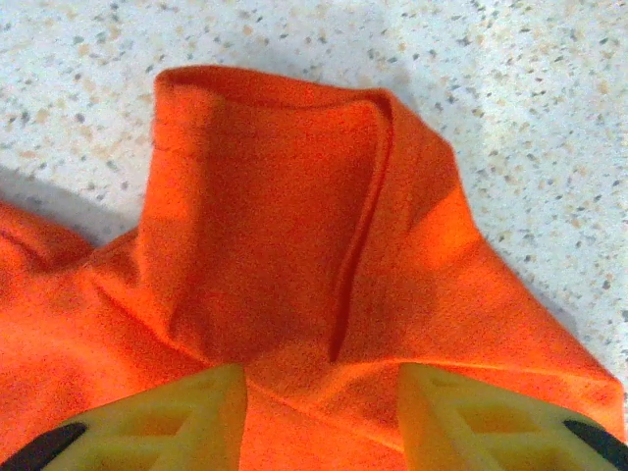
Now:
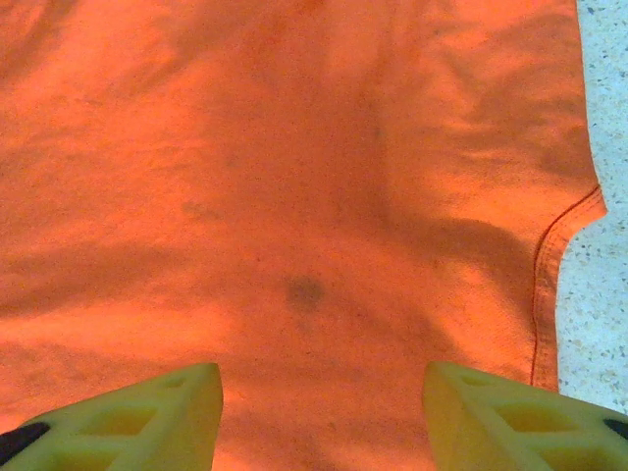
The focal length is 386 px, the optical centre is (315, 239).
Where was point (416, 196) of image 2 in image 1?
out of view
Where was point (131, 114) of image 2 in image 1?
out of view
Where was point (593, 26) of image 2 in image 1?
out of view
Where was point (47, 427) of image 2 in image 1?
on the gripper
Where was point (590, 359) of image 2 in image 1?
out of view
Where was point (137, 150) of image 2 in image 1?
out of view
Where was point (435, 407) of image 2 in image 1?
on the gripper
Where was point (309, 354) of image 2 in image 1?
out of view
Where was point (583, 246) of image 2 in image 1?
out of view
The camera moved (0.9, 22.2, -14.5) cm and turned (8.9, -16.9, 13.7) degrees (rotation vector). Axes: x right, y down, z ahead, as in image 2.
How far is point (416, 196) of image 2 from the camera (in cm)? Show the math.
Match in image 1: out of view, so can't triangulate
Depth ≈ 22.2 cm
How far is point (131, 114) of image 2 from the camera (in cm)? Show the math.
Match in image 1: out of view, so can't triangulate
Depth ≈ 25.2 cm
